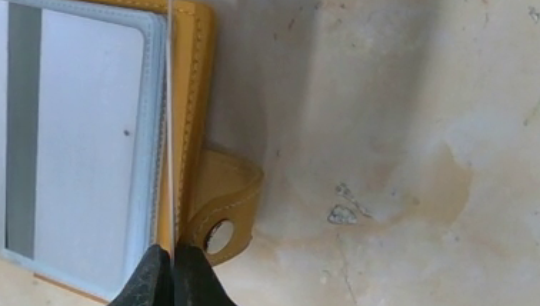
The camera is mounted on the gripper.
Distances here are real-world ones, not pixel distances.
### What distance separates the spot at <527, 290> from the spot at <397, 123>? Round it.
2 inches

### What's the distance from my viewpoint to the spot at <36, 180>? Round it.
8 inches

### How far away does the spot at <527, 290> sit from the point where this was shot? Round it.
6 inches

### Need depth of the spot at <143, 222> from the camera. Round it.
8 inches

